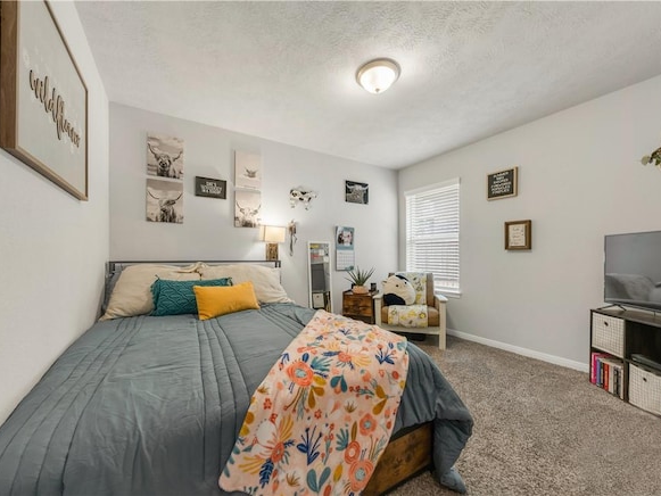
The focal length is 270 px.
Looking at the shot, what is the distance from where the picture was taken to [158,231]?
2.66m

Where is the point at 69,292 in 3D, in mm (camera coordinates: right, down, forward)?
(-1428, 247, 1425)

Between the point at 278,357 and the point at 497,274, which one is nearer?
the point at 278,357

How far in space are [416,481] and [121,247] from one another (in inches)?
115

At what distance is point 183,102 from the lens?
97.5 inches

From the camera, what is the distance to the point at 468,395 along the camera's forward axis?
2.12 metres

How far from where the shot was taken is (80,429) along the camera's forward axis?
706mm

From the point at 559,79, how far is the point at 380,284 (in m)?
2.98

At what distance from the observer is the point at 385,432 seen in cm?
112

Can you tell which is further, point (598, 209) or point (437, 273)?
point (437, 273)

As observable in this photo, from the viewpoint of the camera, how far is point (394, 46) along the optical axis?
6.02 feet

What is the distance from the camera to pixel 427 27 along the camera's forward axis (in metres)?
1.69

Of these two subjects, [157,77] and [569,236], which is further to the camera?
[569,236]

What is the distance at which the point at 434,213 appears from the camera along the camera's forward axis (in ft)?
13.1

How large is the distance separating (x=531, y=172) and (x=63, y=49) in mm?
3858

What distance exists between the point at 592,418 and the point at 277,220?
320 cm

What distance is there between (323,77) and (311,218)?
177cm

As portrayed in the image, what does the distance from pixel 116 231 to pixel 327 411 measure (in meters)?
2.62

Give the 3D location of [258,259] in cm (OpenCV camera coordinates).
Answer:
(-87, 15, 321)

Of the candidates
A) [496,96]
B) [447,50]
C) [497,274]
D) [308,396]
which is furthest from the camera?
[497,274]

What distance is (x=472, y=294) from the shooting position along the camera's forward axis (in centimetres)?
346

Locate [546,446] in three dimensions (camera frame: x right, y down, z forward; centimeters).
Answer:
(123, 114, 157)

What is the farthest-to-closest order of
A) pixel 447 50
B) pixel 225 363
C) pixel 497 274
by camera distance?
1. pixel 497 274
2. pixel 447 50
3. pixel 225 363
